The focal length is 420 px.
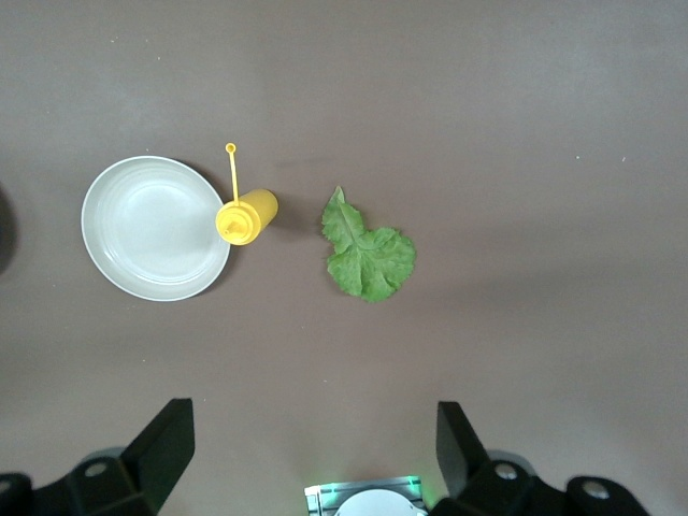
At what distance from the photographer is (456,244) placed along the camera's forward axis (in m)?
0.589

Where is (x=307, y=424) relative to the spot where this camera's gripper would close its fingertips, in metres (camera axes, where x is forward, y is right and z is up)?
(0.500, -0.051, -0.203)

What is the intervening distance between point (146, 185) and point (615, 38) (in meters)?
0.634

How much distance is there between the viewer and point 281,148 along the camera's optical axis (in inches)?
21.69

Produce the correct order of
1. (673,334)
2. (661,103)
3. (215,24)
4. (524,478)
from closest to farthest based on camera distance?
1. (524,478)
2. (215,24)
3. (661,103)
4. (673,334)

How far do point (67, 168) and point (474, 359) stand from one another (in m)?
0.640

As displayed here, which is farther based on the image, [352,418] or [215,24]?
[352,418]

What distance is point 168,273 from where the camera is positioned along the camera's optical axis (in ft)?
1.925

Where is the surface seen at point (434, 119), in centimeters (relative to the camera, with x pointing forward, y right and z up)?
(54.4, 11.6, 18.3)

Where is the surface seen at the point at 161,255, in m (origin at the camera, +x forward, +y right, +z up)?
(0.580, -0.259, 0.006)

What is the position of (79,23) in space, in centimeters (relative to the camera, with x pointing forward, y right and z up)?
(50.6, -32.9, 29.1)

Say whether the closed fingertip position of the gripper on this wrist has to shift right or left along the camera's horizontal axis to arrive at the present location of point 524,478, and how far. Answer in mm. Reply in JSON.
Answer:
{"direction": "right", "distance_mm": 55}

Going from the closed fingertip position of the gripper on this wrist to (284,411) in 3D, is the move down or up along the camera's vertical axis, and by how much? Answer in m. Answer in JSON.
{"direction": "down", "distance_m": 0.180}

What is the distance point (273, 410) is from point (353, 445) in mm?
143

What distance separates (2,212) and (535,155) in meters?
0.731

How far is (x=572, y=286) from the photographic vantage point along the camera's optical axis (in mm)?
609

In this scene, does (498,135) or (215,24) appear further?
(498,135)

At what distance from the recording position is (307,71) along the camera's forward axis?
526 millimetres

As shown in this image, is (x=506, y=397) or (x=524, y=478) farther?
(x=506, y=397)

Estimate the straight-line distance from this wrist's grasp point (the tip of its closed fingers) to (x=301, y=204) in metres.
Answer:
0.432

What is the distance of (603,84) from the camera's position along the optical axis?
53.5 cm

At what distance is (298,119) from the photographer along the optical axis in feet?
1.775

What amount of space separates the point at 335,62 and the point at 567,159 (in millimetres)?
334

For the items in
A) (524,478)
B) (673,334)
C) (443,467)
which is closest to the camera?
(524,478)

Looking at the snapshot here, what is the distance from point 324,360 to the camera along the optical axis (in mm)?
634

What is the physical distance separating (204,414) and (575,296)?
59.7 centimetres

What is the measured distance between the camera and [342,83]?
0.530m
